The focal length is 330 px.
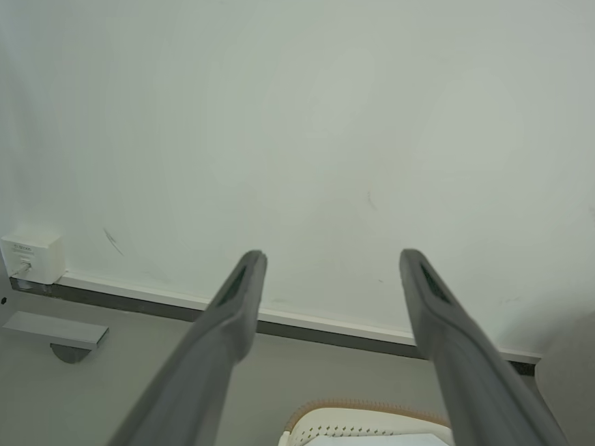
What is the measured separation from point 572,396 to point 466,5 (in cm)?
67.5

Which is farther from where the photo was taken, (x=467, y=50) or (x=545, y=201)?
(x=545, y=201)

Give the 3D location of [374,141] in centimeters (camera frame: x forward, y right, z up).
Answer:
(55.8, 13.0, 13.8)

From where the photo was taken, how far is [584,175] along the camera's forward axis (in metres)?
0.551

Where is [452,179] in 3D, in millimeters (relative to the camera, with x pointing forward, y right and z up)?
(576, 276, 79)

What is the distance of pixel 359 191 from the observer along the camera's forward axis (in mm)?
600

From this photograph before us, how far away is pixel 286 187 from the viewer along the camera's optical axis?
608 millimetres

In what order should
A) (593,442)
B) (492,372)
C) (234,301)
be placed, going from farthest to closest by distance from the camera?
1. (593,442)
2. (234,301)
3. (492,372)

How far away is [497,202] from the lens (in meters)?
0.588

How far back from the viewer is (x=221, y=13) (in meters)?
0.497

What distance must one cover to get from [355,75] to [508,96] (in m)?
0.250

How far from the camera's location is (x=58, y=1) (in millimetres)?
508

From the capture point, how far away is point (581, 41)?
0.463 metres

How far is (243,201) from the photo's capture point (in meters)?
0.627

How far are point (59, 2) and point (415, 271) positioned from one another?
0.663m

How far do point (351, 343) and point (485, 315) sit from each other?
12.22 inches

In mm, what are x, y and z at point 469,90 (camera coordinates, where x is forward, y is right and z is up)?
(510, 274, 212)

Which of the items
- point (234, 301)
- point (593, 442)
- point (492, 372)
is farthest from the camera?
point (593, 442)

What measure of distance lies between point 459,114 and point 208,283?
0.579 m

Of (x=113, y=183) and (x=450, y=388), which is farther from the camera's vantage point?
(x=113, y=183)

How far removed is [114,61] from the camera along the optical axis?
21.18 inches

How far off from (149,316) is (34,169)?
36.5cm
